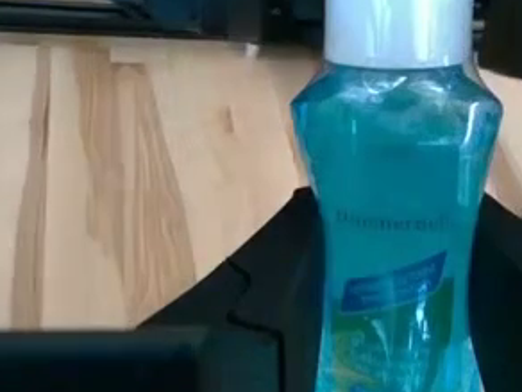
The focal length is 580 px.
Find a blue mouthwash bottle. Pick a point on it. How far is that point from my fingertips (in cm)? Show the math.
Where the fingertips would meet: at (393, 214), depth ≈ 10.9 cm
Blue mouthwash bottle: at (394, 221), depth ≈ 9.0 cm
Ahead = object depth - fingertip depth = 9.0 - 10.9 = -1.9 cm
Right of the fingertips ≈ -0.2 cm
Down from the fingertips ≈ -0.2 cm
Total distance = √(ahead² + right² + down²) = √((-1.9)² + (-0.2)² + (-0.2)²) = 1.9 cm
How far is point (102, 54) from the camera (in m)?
0.473
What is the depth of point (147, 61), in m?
0.483
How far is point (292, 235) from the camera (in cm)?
8.3
